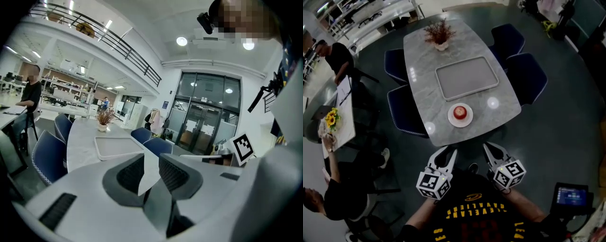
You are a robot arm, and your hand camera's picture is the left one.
closer to camera (the grey rectangular tray at (x=116, y=147) vs point (x=180, y=181))	point (x=180, y=181)
estimated depth of point (x=179, y=161)	3.2in
camera depth of point (x=108, y=147)	18.5in
straight-line distance the grey rectangular tray at (x=116, y=147) to point (x=157, y=185)	15.7in
3D dist point (x=180, y=181) to point (x=147, y=184)	13.4in
point (x=157, y=185) camera distance	11.5in
